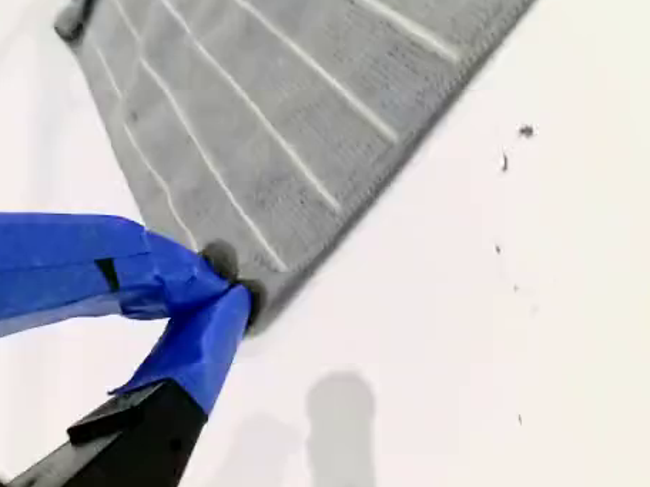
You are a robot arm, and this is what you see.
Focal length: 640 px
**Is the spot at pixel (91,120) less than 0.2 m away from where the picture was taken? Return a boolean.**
False

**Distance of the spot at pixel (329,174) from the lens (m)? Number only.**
0.192

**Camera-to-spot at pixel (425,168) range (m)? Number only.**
0.171

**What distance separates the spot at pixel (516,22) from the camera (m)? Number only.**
0.165

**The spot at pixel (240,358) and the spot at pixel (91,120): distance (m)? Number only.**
0.201

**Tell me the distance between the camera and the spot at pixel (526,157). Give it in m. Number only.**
0.152

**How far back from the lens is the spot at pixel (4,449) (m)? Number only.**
0.277

